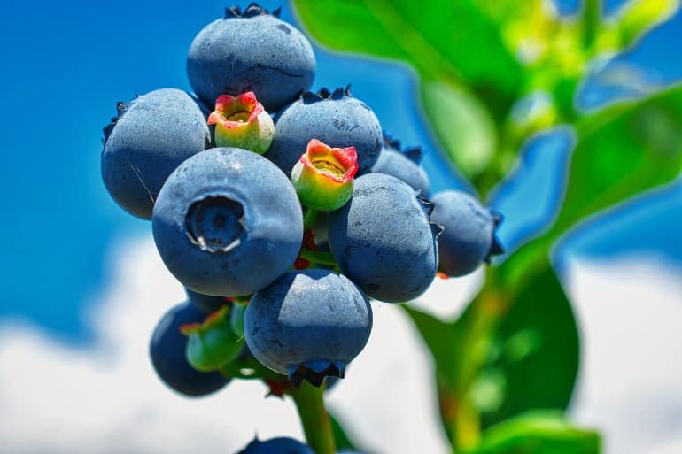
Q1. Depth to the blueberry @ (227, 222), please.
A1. 136 mm.

